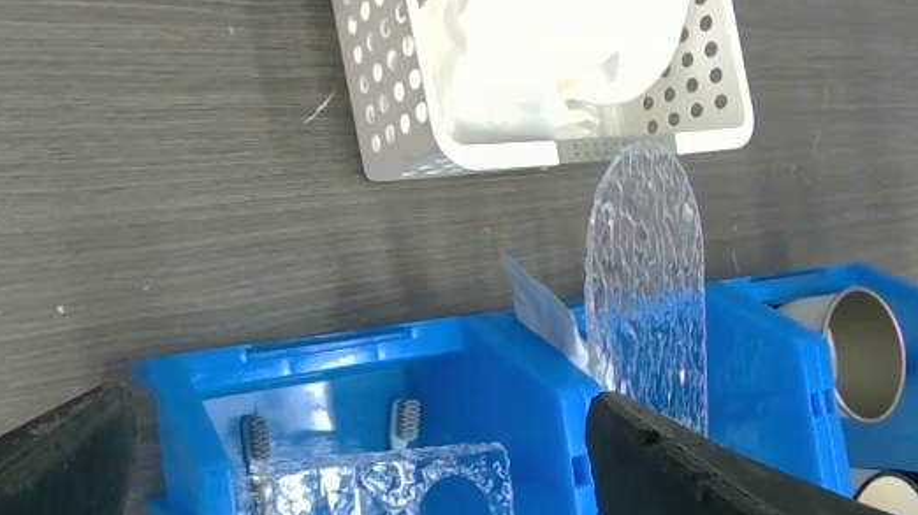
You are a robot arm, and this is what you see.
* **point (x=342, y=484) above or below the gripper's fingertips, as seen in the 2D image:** below
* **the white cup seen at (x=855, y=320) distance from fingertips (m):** 0.412
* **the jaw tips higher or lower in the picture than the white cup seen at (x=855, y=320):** lower
